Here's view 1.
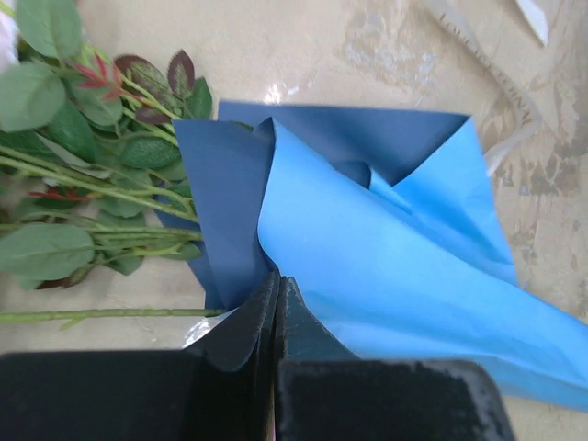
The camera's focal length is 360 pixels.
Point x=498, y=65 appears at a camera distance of 29.4cm.
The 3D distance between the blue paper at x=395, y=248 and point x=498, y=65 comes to 21.3cm.
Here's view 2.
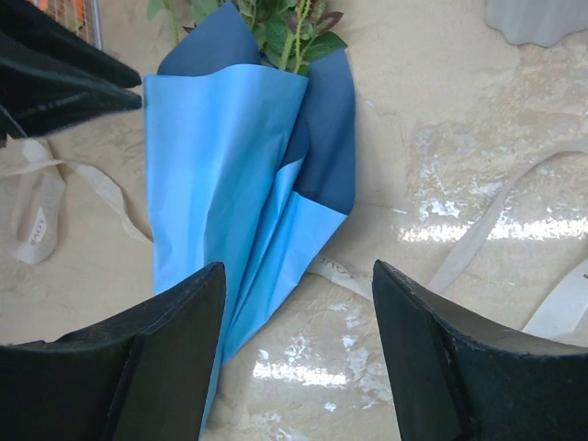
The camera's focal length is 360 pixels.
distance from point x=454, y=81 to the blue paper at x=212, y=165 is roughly 20.4cm
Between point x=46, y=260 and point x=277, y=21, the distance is 39.2cm.
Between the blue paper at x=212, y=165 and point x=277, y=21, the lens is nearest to the blue paper at x=212, y=165.
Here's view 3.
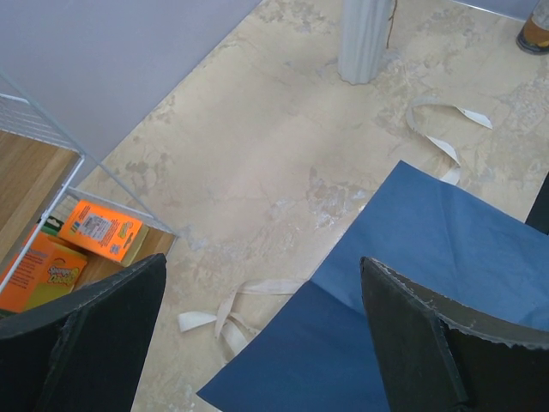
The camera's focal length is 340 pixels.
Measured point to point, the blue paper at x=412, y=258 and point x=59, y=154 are 48.3cm apart.
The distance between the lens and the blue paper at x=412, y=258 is 51.1cm.
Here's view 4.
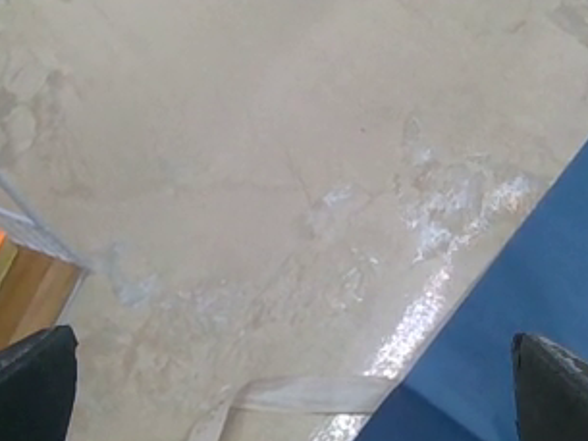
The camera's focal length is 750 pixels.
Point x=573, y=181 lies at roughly 53.8cm from the camera.
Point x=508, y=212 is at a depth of 53.6cm.
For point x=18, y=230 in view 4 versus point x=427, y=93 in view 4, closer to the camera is point x=18, y=230 in view 4.
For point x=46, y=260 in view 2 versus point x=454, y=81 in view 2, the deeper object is point x=46, y=260 in view 2.
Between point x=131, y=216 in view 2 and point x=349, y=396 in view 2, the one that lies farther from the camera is point x=131, y=216 in view 2.
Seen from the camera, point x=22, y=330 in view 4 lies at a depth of 52.1cm.
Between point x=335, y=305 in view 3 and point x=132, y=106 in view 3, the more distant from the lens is point x=132, y=106 in view 3.
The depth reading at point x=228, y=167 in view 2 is 27.2cm.
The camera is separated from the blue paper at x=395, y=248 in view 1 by 18.8cm.
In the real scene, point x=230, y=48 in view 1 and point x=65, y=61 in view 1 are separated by 11.0cm, point to point.
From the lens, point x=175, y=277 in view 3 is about 54.3cm away.
